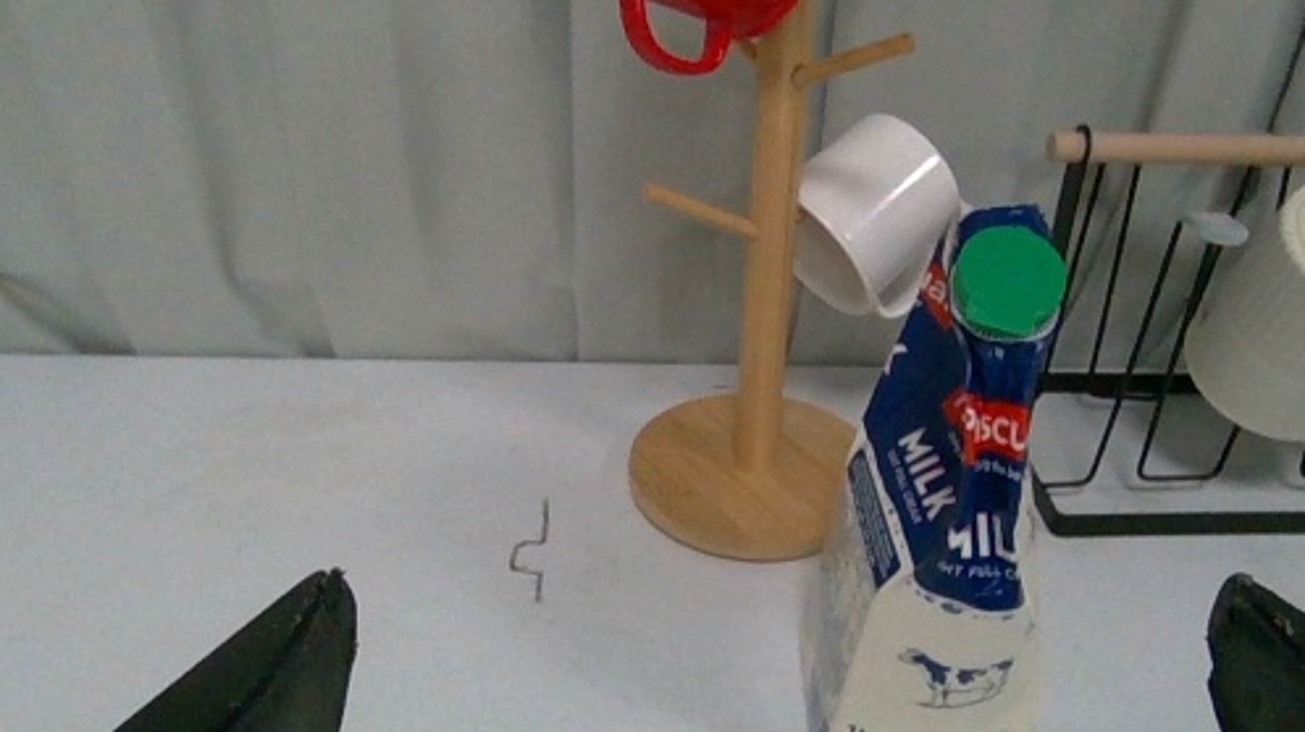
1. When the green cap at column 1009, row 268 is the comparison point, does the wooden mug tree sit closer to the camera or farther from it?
Farther
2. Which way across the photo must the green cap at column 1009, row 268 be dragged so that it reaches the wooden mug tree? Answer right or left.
Left
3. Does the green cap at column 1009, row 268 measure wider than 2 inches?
No
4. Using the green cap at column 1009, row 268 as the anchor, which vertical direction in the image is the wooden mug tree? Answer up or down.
Down
